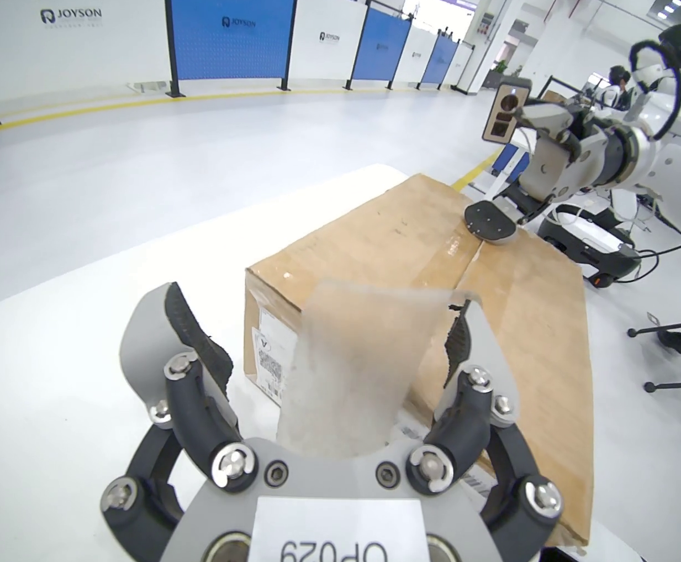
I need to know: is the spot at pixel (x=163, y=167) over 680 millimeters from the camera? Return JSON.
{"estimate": true}
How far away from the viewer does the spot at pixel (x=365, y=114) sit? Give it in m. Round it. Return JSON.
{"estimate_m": 3.38}
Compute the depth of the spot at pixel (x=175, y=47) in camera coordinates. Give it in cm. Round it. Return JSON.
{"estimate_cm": 213}
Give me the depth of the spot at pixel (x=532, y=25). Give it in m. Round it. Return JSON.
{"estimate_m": 6.36}
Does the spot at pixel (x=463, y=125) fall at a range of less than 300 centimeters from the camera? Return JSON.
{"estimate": false}
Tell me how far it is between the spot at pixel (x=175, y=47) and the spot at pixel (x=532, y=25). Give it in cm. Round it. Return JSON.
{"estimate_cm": 883}
